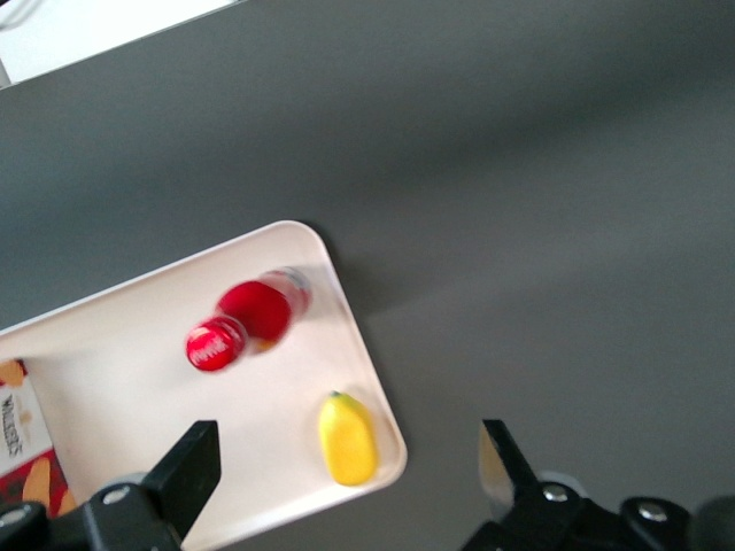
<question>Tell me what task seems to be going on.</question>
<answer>The gripper seems to be picking items from or placing them on a tray.</answer>
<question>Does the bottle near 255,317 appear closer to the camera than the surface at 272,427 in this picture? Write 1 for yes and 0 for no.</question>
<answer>1</answer>
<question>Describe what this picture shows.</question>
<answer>A pale tray on a dark grey surface holds a bottle with a red cap, a yellow fruit-like object and a partly visible red and white package, with two black gripper fingers at the bottom edge.</answer>
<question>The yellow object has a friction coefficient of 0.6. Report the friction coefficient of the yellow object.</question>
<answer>The yellow object's friction coefficient is 0.6.</answer>
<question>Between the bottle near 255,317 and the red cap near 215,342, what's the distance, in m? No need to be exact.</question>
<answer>0.04</answer>
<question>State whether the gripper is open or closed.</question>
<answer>The gripper is open.</answer>
